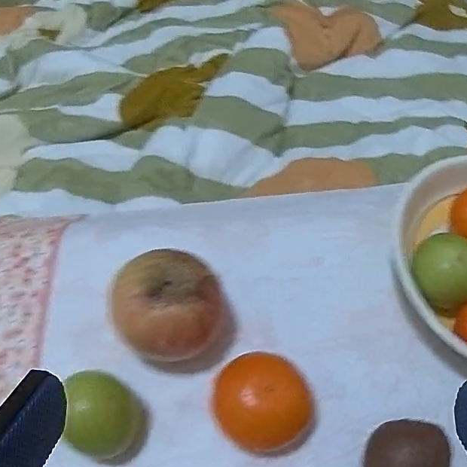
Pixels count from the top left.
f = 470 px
Prompt: If this photo were printed on thin paper and viewed from the front, which side would the small green fruit seen at (x=102, y=414) be on, right or left?
A: right
B: left
Response: B: left

Prompt: Would the small green fruit seen at (x=102, y=414) be in the half of this photo touching the neighbouring image if the neighbour went on the left?
A: yes
B: no
Response: A: yes

